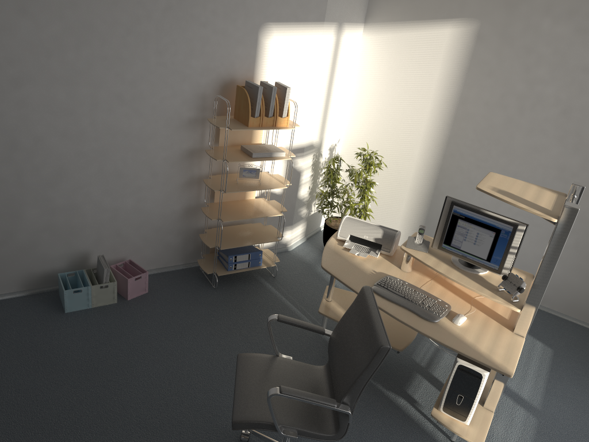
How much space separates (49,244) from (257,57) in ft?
6.99

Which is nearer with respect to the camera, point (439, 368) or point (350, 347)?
point (350, 347)

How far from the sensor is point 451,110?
465cm

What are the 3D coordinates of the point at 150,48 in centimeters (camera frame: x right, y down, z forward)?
(-100, -121, 356)

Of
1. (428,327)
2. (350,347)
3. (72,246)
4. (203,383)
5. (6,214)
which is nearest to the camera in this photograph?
(350,347)

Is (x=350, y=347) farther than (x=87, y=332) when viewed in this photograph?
No

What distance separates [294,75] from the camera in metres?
4.26

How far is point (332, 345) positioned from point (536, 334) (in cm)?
252

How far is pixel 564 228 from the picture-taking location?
2.70 metres

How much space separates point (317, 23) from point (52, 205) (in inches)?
98.2

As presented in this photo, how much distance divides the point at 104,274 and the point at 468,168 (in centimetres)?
328

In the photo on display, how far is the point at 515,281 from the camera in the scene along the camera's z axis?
9.93 ft

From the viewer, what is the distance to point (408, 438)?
10.2 feet

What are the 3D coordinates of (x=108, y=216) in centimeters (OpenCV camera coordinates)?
(-144, -3, 395)

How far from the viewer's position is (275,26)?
13.1 ft

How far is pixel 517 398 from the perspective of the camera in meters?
3.59

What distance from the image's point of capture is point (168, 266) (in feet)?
14.5

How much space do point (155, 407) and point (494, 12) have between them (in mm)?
3964

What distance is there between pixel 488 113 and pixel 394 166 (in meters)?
1.02

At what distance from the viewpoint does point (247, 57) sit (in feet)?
13.0

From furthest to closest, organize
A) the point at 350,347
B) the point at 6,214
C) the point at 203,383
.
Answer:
the point at 6,214
the point at 203,383
the point at 350,347

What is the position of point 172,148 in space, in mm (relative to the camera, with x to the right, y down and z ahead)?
(-952, -562, 3974)

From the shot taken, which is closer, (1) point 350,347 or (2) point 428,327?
(1) point 350,347
